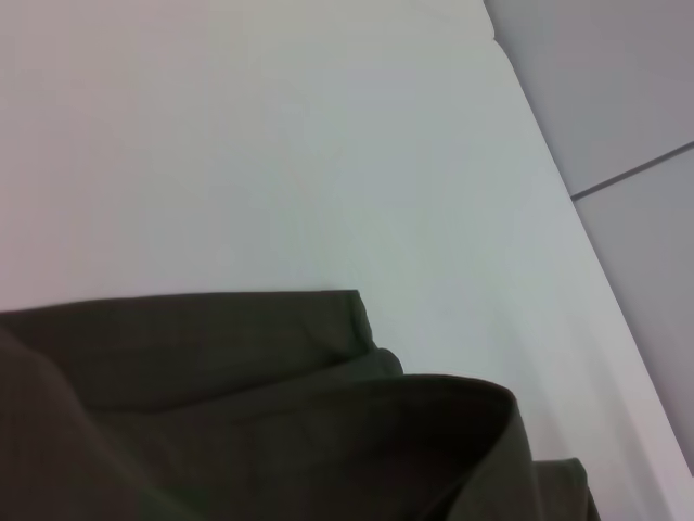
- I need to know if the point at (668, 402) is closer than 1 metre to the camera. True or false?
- True.
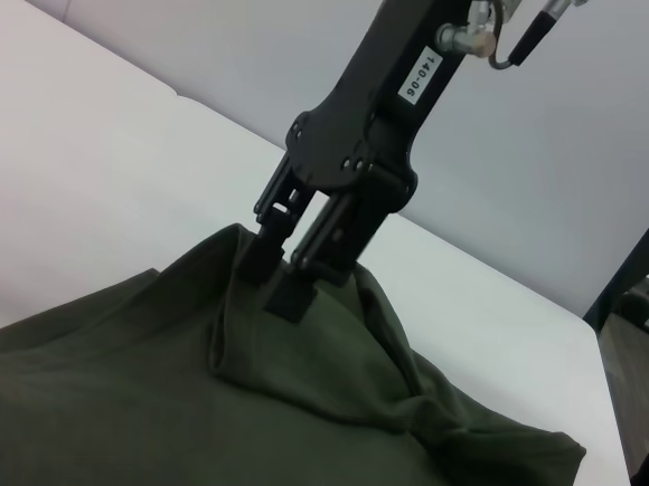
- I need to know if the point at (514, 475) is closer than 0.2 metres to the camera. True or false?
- False.
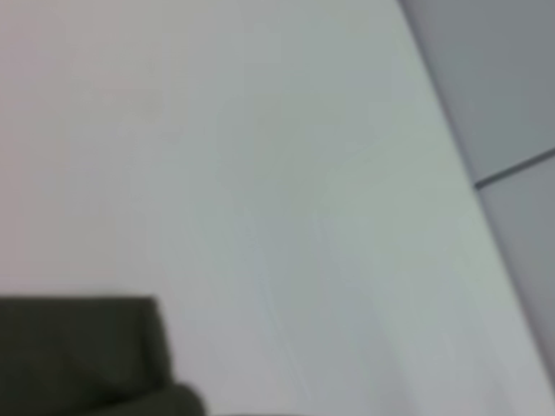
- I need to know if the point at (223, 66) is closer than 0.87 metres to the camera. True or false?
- True.
